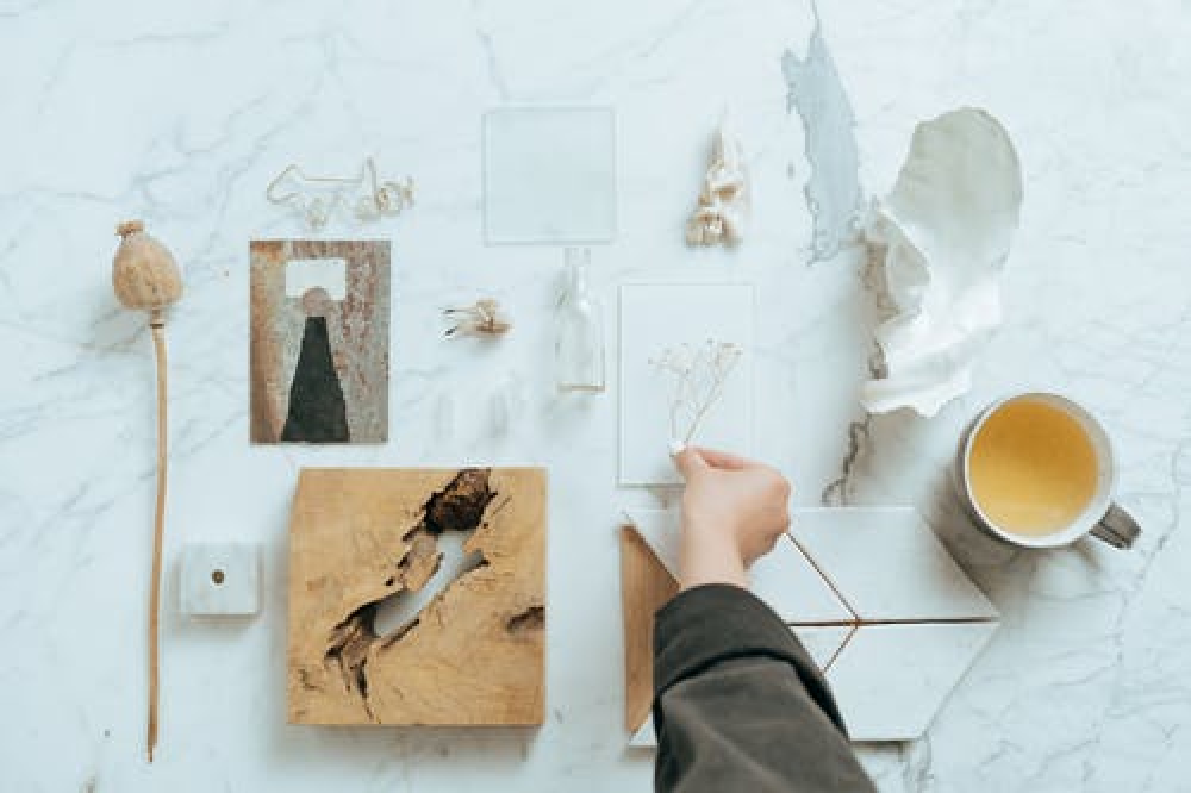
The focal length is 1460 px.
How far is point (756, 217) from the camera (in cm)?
92.1
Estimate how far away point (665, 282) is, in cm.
91.6
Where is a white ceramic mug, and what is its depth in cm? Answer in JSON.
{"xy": [1094, 510], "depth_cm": 87.6}
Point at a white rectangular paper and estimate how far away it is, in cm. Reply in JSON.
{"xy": [653, 386], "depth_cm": 91.1}
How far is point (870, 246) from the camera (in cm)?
92.1
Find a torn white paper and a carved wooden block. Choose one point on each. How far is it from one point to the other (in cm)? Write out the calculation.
Torn white paper: pixel (942, 258), depth ≈ 88.4 cm
Carved wooden block: pixel (398, 563), depth ≈ 89.7 cm
Gap in the image plane ≈ 37.9 cm
Depth gap = 89.7 − 88.4 = 1.3 cm
Distance = √(gap in the image plane² + depth gap²) = √(37.9² + 1.3²) = 37.9 cm
